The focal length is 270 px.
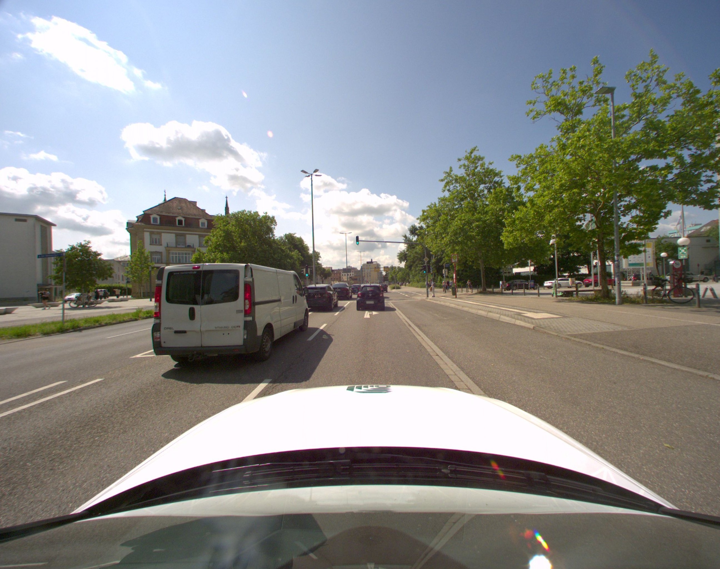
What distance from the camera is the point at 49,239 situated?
146 ft

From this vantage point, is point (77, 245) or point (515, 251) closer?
point (515, 251)

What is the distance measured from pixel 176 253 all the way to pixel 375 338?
64.5m

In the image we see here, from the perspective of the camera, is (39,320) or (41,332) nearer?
(41,332)

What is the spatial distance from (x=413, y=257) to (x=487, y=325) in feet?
185

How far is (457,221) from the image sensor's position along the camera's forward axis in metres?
22.3

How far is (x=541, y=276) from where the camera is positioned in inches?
1952

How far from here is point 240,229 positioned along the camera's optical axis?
52.4 meters

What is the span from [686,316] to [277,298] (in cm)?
1099

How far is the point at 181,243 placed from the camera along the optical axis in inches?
2359

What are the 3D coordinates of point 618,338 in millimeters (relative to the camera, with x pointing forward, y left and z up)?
(5746, -5400, -1177)

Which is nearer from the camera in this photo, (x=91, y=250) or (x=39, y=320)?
(x=39, y=320)

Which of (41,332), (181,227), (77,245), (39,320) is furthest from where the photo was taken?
(181,227)

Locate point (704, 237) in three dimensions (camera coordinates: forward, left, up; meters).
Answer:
(56.83, -71.57, 9.54)

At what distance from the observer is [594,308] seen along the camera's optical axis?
970cm

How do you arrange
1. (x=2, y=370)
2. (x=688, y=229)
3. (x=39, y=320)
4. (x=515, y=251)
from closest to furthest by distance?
(x=2, y=370) → (x=39, y=320) → (x=515, y=251) → (x=688, y=229)

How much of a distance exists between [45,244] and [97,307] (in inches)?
1325

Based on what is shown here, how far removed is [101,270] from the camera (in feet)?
83.4

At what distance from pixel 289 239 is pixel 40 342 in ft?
239

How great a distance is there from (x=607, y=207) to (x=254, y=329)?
16.9 meters

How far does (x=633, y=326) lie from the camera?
267 inches

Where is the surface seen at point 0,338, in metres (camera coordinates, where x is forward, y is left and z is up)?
(9.73, 13.16, -1.97)

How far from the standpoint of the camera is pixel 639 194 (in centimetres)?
958
